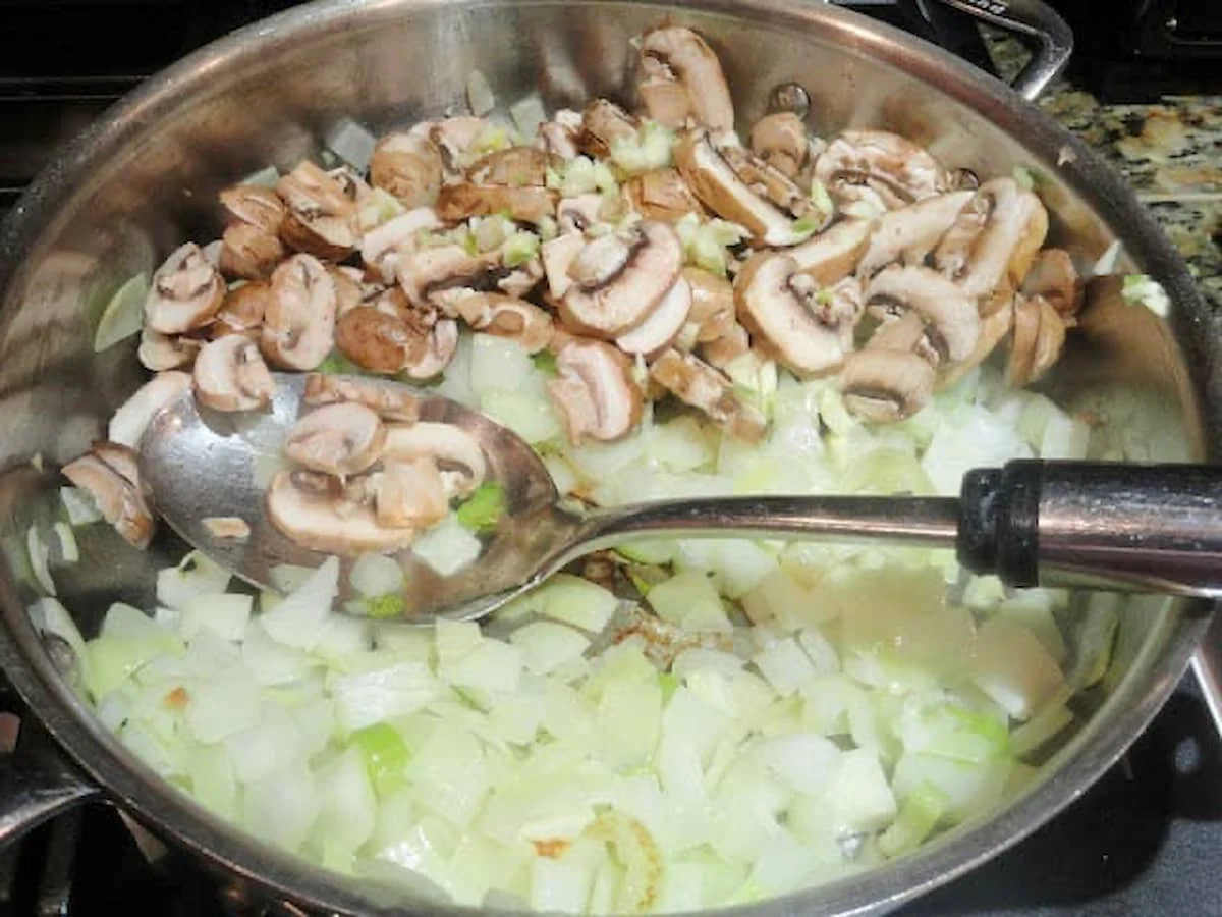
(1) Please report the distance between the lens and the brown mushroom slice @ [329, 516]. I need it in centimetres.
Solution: 45.3 cm, roughly.
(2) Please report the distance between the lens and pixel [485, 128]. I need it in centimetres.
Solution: Around 50.5 cm.
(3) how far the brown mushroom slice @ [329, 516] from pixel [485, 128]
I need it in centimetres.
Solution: Best guess: 10.6 cm.
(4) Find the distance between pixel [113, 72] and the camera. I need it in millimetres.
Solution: Roughly 523 mm from the viewpoint.
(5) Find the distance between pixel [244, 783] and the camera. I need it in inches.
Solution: Close to 16.2 in.
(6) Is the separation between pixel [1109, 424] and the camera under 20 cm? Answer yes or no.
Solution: No
